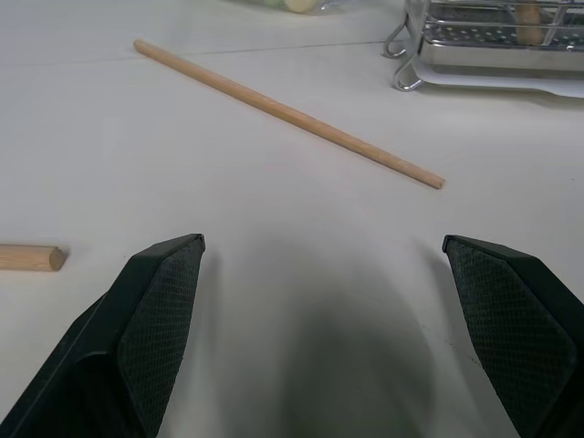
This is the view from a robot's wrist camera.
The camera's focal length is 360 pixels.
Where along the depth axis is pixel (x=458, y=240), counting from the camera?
9.5 centimeters
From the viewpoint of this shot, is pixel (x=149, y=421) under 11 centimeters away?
Yes
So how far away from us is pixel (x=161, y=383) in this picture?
7.1 centimeters
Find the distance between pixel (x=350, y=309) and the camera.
10.8 centimeters
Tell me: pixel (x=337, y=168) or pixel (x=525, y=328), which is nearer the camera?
Pixel (x=525, y=328)
